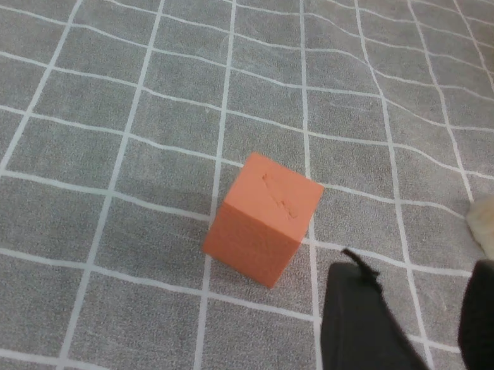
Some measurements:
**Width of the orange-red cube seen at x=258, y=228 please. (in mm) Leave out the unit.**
33

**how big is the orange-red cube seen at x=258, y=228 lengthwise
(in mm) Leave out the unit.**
48

